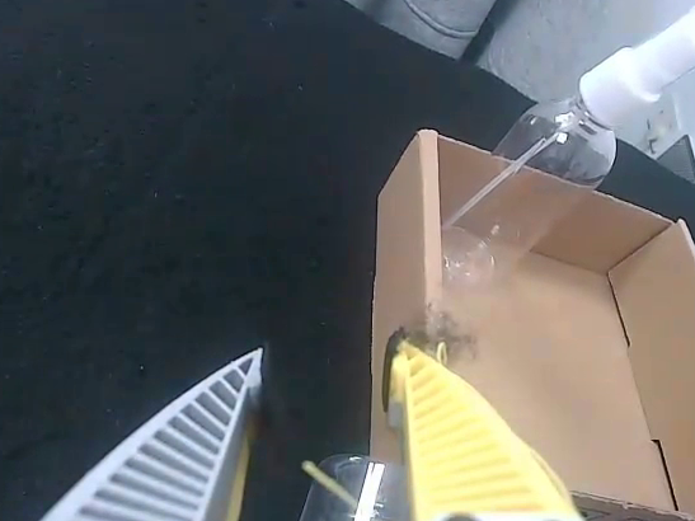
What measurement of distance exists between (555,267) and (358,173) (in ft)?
0.410

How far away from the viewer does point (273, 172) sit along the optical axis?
0.942 ft

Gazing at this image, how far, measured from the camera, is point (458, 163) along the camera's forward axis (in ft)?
0.887

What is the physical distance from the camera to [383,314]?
243 mm

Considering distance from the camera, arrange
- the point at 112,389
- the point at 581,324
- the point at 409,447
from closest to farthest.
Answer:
1. the point at 409,447
2. the point at 112,389
3. the point at 581,324

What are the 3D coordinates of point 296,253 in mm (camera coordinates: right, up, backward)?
(-23, 3, -262)

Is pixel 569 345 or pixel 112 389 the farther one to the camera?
pixel 569 345

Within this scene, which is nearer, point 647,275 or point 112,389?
point 112,389

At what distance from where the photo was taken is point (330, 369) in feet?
0.768

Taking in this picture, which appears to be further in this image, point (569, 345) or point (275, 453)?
point (569, 345)

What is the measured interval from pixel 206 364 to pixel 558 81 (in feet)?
1.705

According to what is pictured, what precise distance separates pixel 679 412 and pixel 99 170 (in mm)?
285

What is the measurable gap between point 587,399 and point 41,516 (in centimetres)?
23.5

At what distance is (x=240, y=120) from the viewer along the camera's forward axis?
0.986ft

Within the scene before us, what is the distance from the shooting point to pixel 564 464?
0.829ft

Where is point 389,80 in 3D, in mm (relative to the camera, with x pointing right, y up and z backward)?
(27, 115, -372)

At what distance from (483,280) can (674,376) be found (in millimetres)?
100

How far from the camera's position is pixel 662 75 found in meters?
0.190

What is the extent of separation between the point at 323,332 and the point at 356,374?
2.2 cm

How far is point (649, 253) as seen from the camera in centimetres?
32.2

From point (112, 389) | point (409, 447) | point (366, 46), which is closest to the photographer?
point (409, 447)

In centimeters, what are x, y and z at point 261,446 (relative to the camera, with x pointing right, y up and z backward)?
(-3.1, -6.6, -20.5)

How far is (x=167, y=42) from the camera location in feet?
1.033
